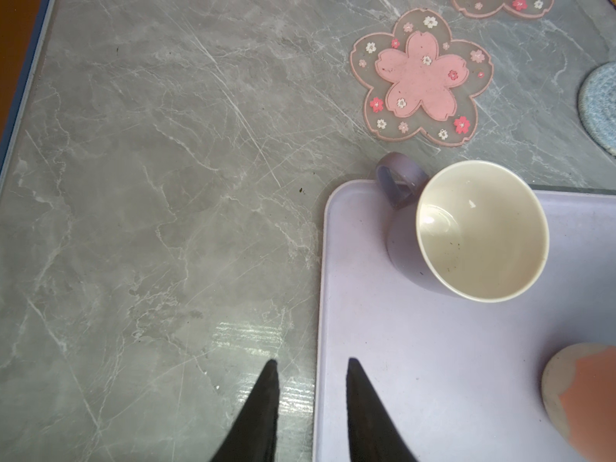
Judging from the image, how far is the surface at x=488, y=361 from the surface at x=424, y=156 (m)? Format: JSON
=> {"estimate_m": 0.193}
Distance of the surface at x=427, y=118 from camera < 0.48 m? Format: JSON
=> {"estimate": true}
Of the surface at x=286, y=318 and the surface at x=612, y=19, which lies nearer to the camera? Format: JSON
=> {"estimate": "surface at x=286, y=318"}
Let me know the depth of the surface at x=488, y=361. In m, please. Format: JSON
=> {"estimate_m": 0.236}
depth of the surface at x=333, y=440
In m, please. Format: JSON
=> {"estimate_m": 0.229}
